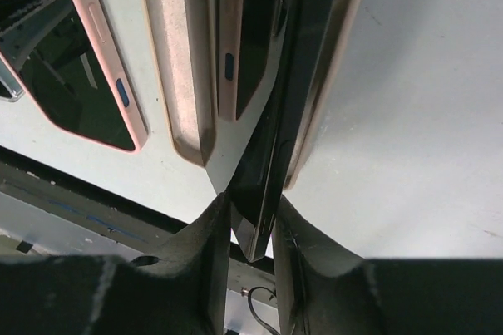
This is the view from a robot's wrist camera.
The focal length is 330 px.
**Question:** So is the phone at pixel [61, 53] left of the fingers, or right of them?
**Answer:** I'd say left.

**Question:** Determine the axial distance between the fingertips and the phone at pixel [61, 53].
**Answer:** Estimated 6.1 cm.

